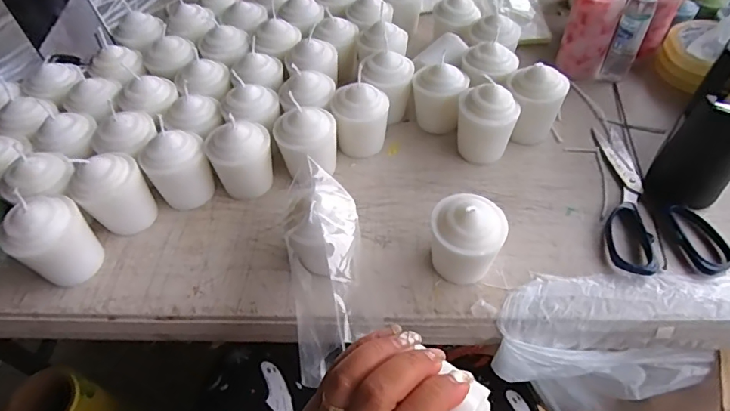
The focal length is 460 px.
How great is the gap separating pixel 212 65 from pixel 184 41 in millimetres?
59

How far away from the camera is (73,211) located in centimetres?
37.8

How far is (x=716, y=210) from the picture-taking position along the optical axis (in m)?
0.421

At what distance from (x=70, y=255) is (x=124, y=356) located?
2.983 ft

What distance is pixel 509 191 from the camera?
17.58 inches

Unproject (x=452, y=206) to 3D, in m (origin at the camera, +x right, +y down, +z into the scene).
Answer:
(0.067, 0.001, 0.355)

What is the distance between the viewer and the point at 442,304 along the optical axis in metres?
0.377

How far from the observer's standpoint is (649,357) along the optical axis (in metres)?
0.424

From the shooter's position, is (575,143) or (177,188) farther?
(575,143)

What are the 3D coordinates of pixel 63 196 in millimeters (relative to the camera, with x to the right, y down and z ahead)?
(-253, -7, 389)

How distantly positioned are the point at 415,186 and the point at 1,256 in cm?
38.2

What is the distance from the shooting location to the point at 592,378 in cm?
42.1

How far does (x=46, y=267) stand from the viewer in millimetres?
370

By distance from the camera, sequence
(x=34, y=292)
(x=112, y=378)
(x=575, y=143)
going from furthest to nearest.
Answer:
(x=112, y=378), (x=575, y=143), (x=34, y=292)

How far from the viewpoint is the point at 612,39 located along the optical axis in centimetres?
52.2

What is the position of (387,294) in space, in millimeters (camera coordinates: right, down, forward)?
(19, 74, 384)

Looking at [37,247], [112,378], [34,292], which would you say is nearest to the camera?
[37,247]

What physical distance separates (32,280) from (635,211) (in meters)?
0.537

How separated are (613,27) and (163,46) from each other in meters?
0.496

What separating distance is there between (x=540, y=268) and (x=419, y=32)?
37.7 centimetres

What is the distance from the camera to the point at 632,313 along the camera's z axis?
36.4cm

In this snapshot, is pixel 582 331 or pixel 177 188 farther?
pixel 177 188

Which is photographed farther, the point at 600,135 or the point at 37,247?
the point at 600,135
